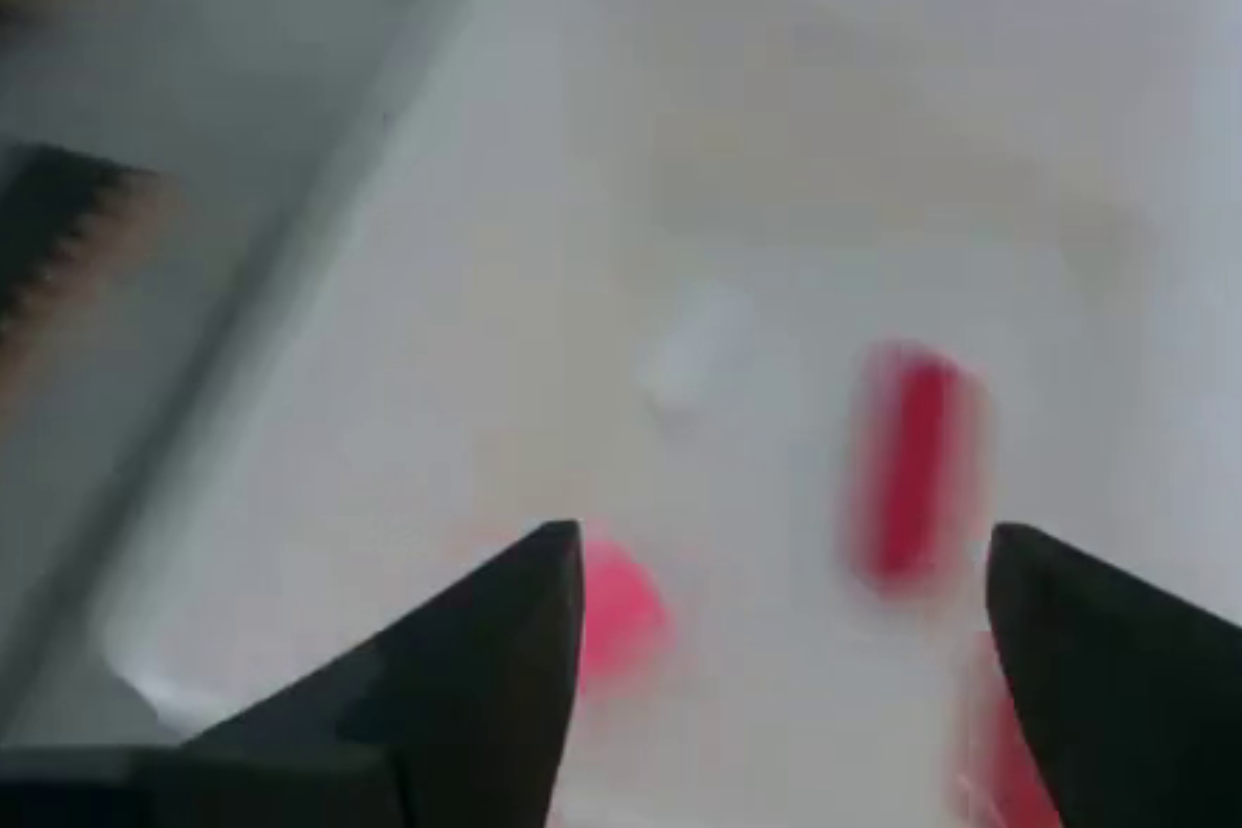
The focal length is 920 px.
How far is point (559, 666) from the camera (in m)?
0.092
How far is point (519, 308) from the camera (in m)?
0.429
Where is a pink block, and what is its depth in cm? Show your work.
Pixel: (618, 609)
Edges: (623, 681), (629, 552)
Size in pixels = sqrt((629 - 623)**2 + (681 - 552)**2) = 129 px
Actual size ~ 6.5 cm
Distance from the camera = focal length * actual size / size in pixels = 920 * 6.5 / 129 = 46.4 cm
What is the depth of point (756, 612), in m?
0.450
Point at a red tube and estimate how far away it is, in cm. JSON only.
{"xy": [913, 463], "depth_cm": 46.5}
